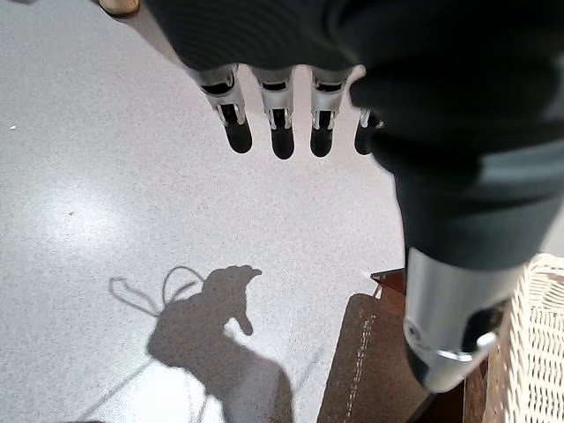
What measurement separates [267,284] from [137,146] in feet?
1.109

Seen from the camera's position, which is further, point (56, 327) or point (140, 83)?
point (140, 83)

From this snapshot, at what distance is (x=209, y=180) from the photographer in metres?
0.509

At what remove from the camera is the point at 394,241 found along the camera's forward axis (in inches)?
22.57

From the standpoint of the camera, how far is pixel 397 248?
0.569 meters

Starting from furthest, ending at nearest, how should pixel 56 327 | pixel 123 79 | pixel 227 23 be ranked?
1. pixel 123 79
2. pixel 56 327
3. pixel 227 23

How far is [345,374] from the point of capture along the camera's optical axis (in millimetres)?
446

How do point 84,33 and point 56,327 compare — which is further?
point 84,33

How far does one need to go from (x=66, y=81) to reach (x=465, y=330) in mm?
700

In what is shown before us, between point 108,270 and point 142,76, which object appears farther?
point 142,76

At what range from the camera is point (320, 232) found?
53.3 centimetres

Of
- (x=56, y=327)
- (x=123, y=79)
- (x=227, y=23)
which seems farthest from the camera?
(x=123, y=79)

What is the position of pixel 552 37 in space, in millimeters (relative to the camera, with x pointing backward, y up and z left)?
(-40, 28, -39)

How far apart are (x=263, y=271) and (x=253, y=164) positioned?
219 mm

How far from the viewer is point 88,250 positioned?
0.410m

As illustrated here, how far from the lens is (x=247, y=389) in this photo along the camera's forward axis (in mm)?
400

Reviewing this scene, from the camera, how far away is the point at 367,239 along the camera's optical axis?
1.825ft

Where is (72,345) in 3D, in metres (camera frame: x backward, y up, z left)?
(-0.360, -0.155, 0.281)

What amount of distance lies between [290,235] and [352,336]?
204mm

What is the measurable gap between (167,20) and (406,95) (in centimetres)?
6.3

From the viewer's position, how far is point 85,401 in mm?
342

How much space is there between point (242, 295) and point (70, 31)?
2.107ft

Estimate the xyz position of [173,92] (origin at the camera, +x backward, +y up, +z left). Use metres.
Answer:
(-0.565, 0.276, 0.235)
